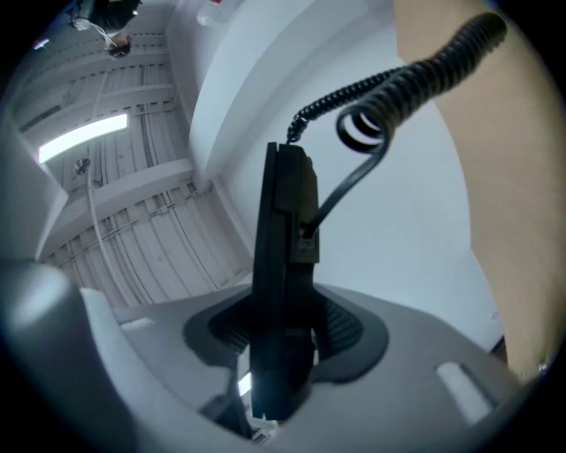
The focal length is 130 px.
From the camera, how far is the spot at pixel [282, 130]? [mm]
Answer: 742 millimetres.
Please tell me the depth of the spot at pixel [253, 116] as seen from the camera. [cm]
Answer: 78.7 centimetres.
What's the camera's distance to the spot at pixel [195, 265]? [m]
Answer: 1.341 metres.
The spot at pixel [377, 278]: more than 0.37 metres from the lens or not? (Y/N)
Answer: Y.
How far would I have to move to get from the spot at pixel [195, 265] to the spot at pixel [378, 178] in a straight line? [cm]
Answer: 182.7 centimetres.
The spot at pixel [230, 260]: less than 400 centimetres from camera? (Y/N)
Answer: Y.
